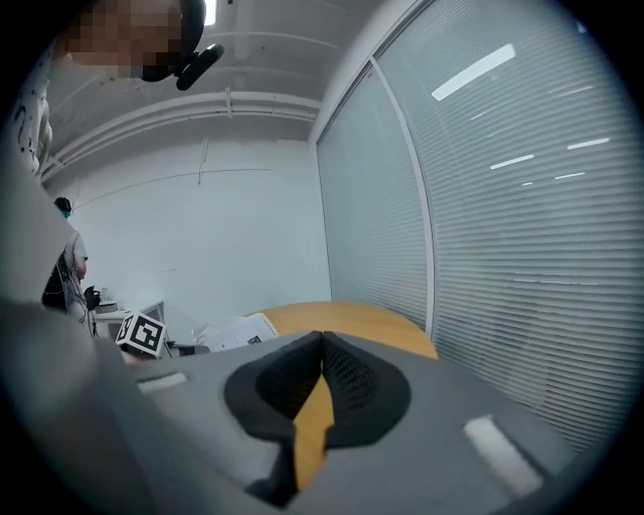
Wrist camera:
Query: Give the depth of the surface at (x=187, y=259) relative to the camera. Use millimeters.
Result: Roughly 1357 millimeters from the viewpoint.
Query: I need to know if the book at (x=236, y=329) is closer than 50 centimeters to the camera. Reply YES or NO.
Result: YES.
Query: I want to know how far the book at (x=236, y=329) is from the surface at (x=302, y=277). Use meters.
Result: Looks like 1.407 meters.
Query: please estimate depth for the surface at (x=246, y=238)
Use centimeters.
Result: Around 158.4 centimeters.
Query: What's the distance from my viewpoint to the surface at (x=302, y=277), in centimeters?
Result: Close to 175.1 centimeters.
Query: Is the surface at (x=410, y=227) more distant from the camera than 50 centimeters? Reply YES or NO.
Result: YES.
